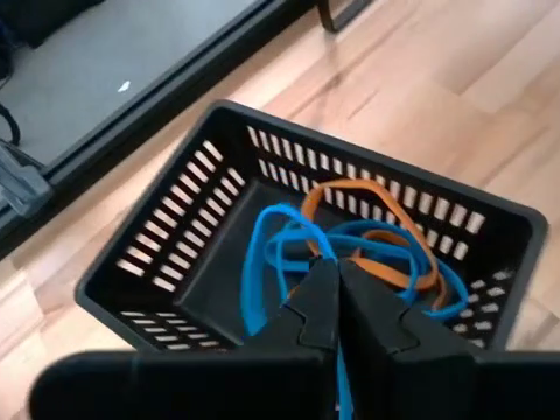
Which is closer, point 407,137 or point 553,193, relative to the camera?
point 553,193

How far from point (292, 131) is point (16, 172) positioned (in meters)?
0.184

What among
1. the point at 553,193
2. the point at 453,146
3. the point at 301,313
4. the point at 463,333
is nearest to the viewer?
the point at 301,313

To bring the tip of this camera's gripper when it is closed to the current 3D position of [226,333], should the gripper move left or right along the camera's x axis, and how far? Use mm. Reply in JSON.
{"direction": "left", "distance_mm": 43}

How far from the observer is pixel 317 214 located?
203 millimetres

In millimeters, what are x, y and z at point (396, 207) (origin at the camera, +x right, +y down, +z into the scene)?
(49, -1, 155)

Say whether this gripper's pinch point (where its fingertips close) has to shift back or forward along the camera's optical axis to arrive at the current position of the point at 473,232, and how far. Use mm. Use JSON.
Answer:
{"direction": "forward", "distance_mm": 39}

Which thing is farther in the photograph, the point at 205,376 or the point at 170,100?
the point at 170,100

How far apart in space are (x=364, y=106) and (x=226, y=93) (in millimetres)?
97

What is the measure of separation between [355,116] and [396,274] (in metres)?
0.109

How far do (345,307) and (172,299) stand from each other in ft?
0.461

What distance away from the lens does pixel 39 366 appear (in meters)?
0.217

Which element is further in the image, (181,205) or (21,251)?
(21,251)

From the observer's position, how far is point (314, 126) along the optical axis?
235 mm

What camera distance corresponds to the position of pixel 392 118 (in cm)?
22.3

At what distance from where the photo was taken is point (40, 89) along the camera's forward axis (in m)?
1.661

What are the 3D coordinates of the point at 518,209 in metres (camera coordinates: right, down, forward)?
(0.083, 0.000, 0.126)

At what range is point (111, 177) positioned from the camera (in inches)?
10.35

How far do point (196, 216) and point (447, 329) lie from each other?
0.157 meters

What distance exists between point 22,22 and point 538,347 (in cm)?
227.2

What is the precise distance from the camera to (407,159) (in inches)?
8.21

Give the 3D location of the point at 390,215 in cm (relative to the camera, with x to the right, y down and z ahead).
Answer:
(5.1, 0.2, 17.2)

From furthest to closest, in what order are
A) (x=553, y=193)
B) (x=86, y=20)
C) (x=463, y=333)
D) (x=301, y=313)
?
(x=86, y=20)
(x=553, y=193)
(x=463, y=333)
(x=301, y=313)

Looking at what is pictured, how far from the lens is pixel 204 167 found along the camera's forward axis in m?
0.194

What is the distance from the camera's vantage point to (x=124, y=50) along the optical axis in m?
1.617

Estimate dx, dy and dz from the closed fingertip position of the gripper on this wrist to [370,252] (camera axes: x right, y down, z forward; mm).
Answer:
(27, 1, 74)

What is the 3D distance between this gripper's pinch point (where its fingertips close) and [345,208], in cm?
8.6
